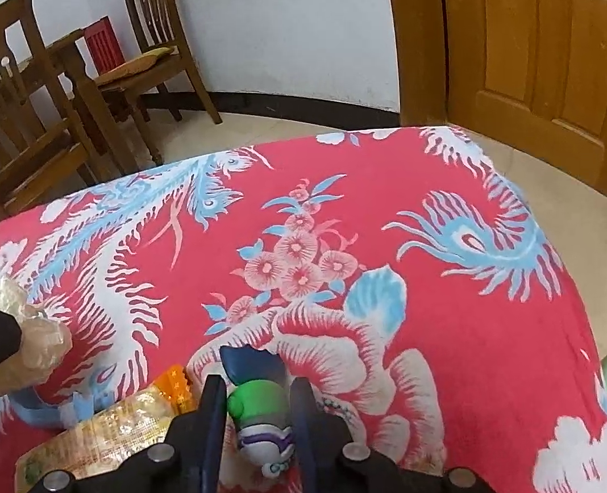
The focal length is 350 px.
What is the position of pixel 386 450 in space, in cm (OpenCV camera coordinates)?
(3.3, 7.2, 10.9)

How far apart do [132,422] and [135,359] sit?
46mm

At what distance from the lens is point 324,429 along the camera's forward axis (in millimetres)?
85

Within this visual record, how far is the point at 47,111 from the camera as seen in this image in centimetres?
78.8

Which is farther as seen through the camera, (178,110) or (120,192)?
(178,110)

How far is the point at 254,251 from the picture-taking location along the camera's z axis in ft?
0.622

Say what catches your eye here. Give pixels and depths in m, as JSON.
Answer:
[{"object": "flat yellow-orange snack packet", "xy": [117, 435], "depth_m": 0.104}]

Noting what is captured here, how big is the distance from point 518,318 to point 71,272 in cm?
27.2

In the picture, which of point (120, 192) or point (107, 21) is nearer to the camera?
point (120, 192)

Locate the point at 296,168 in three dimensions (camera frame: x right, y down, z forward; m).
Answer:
(-0.004, -0.055, 0.243)

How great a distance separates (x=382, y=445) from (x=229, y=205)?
16.9 cm

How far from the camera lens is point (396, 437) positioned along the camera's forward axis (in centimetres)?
11.2

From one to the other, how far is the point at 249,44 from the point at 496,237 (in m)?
1.500

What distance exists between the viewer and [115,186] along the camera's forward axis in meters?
0.278

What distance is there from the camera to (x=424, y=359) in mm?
132

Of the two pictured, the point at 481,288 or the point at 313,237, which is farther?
the point at 313,237

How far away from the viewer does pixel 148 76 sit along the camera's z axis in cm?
126.1

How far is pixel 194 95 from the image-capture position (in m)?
1.749
